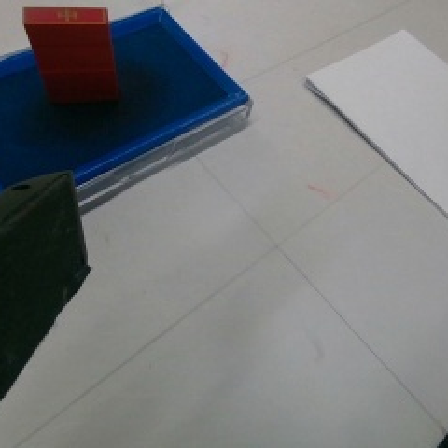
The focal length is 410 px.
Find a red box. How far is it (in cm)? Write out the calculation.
Position in the image: (71, 53)
Edge pixels: (36, 58), (113, 47)
Apparent size = √((113 - 36)² + (58 - 47)²) = 78 px
Actual size ≈ 3.3 cm
Depth = focal length × actual size / apparent size = 410 × 3.3 / 78 = 17.3 cm
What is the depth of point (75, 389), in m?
0.15
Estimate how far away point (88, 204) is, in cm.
18.8
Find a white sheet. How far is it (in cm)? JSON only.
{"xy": [439, 131], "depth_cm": 25.2}
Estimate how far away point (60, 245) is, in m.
0.08
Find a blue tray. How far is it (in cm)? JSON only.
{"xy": [168, 116], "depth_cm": 20.2}
